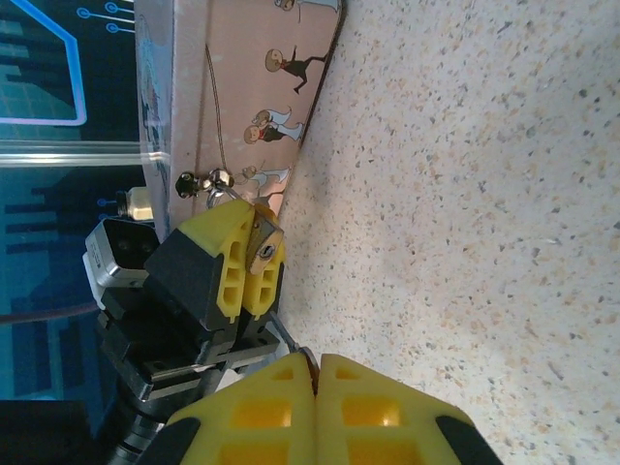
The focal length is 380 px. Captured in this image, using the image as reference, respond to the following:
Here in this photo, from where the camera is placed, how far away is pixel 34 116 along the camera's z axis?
737mm

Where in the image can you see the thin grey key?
(290,341)

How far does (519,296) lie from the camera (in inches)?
5.33

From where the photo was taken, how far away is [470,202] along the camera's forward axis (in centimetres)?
15.0

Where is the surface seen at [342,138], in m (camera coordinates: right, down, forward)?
(0.018, -0.058, 0.222)

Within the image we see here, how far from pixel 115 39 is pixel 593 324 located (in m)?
0.755

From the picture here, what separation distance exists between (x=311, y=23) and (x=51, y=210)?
79.6 cm

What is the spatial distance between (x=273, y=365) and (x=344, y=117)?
168 millimetres

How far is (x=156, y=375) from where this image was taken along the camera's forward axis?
0.179 meters

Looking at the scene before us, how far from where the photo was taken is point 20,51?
0.613 metres

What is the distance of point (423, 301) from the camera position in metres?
0.178

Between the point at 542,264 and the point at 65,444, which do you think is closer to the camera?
the point at 542,264

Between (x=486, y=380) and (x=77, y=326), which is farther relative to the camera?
(x=77, y=326)

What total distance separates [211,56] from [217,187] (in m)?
0.085

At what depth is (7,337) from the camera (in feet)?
2.190

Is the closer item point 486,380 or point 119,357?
point 486,380

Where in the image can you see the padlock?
(263, 248)

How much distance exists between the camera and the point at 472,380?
0.157 m

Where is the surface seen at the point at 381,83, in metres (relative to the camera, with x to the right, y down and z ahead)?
(0.035, -0.076, 0.188)
